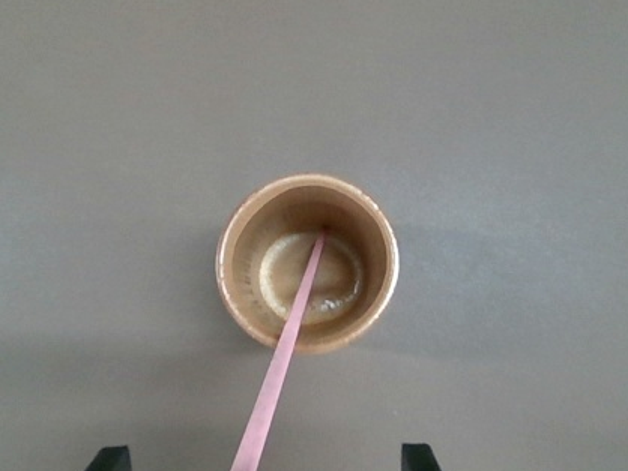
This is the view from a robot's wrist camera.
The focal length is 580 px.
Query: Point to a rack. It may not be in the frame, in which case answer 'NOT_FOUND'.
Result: NOT_FOUND
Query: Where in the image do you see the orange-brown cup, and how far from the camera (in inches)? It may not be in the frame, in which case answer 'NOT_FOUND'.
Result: (x=379, y=285), 10.4 inches
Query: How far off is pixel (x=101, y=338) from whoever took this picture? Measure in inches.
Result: About 14.8 inches
